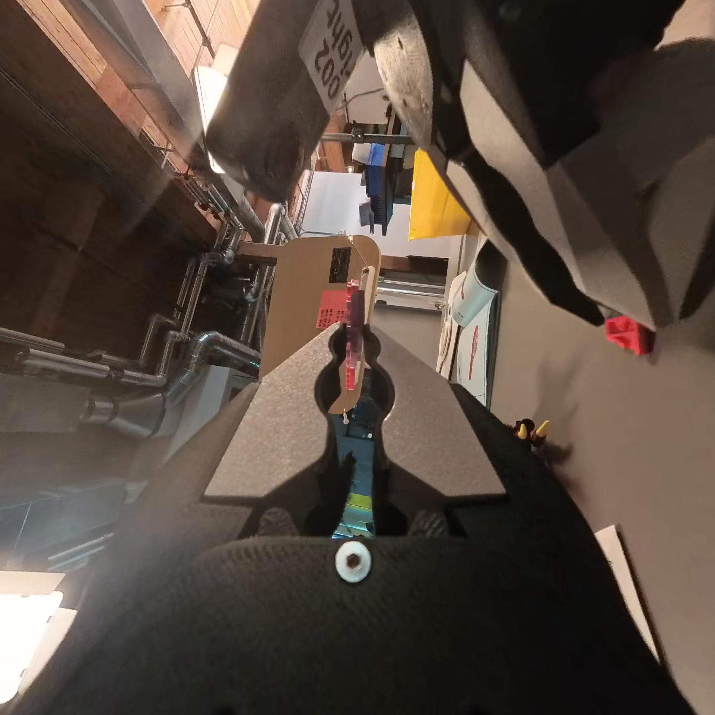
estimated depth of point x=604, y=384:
13 centimeters.
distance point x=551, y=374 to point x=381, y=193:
251 centimeters.
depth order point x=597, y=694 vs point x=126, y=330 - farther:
Point x=126, y=330.
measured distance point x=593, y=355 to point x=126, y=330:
338 centimeters.
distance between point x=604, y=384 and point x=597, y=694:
12 centimeters.
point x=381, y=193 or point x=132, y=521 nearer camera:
Point x=132, y=521.
